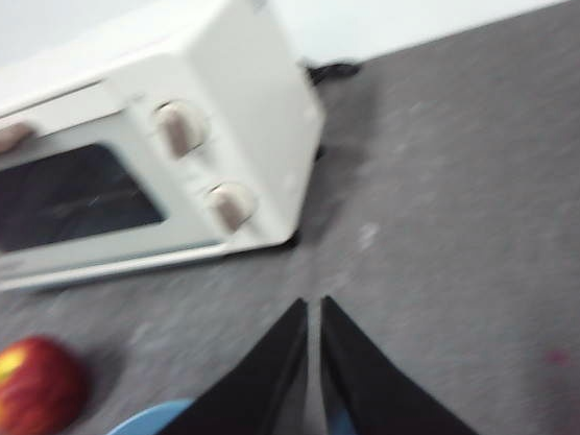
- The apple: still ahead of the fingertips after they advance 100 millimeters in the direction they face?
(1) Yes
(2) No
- 1
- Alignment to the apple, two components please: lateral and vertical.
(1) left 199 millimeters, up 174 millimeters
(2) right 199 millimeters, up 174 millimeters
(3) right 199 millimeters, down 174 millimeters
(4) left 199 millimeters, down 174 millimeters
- 4
